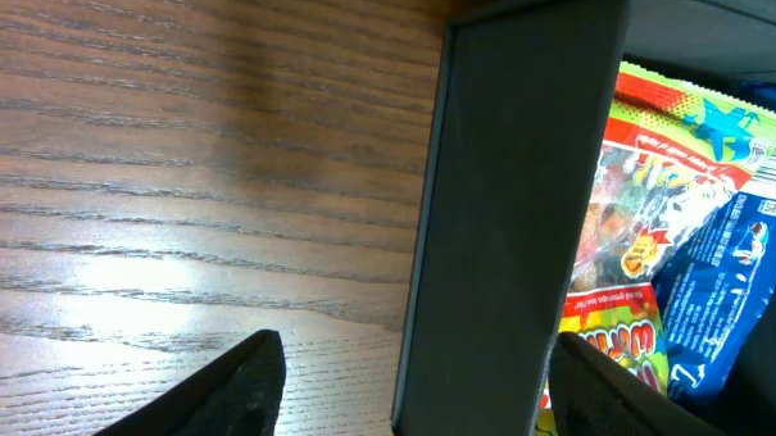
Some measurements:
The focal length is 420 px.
1. Current distance from fingertips to the blue packet at (716, 280)? Use mm. No need to be exact.
about 177 millimeters
